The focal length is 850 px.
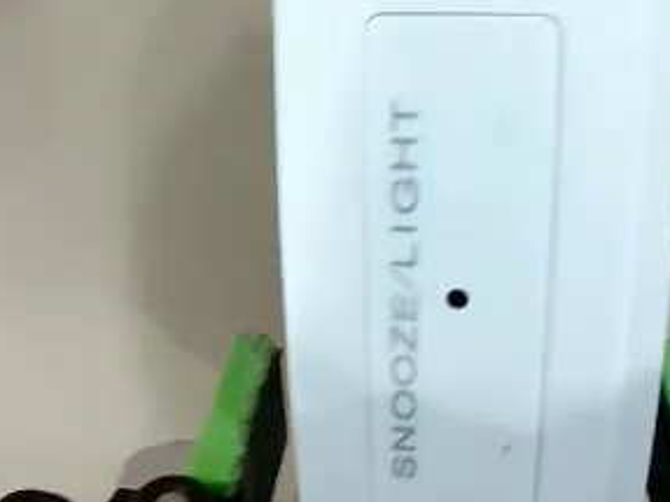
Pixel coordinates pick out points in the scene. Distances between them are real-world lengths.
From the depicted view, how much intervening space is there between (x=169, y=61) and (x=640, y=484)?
112 mm

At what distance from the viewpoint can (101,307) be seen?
0.177 metres

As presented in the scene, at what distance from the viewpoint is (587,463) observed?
4.03 inches

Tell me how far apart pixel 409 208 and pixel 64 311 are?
11.1 centimetres

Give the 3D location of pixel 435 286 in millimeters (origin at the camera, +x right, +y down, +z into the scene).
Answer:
(11, 4, 95)

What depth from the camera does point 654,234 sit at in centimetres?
9.1

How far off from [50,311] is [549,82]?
13.0cm

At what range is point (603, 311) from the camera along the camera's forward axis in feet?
0.309

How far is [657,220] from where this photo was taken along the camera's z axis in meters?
0.090

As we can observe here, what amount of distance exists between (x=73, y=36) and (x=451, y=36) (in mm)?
98

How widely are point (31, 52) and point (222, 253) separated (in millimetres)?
56

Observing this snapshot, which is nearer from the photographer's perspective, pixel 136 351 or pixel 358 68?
pixel 358 68

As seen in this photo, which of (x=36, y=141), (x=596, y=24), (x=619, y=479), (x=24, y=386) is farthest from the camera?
(x=24, y=386)

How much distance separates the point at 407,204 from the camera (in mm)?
92

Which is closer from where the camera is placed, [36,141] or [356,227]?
[356,227]

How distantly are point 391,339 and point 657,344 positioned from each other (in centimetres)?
3.2

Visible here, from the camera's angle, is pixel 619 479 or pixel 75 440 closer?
pixel 619 479

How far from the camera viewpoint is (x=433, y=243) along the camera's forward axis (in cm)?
9.4

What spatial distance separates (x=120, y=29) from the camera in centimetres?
15.6

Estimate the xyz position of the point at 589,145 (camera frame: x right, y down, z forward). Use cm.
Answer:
(2.7, -1.1, 8.7)

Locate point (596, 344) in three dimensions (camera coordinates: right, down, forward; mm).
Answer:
(30, 11, 96)

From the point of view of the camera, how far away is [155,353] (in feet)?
0.593

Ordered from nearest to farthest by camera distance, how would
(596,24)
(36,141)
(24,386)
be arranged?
1. (596,24)
2. (36,141)
3. (24,386)
